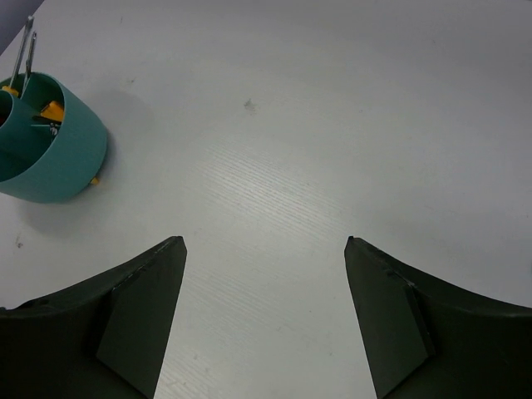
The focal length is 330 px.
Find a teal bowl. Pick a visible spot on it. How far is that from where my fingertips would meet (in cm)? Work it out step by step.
Where the fingertips would meet: at (263, 244), depth ≈ 14.9 cm
Teal bowl: at (52, 178), depth ≈ 37.8 cm
Forward = object depth - fingertip depth = 37.8 - 14.9 = 22.9 cm
Right of the fingertips ≈ -24.5 cm
Down from the fingertips ≈ -4.4 cm
Distance = √(forward² + right² + down²) = √(22.9² + (-24.5)² + (-4.4)²) = 33.8 cm
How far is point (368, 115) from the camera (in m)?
0.39
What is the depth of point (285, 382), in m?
0.31
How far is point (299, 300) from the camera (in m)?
0.34
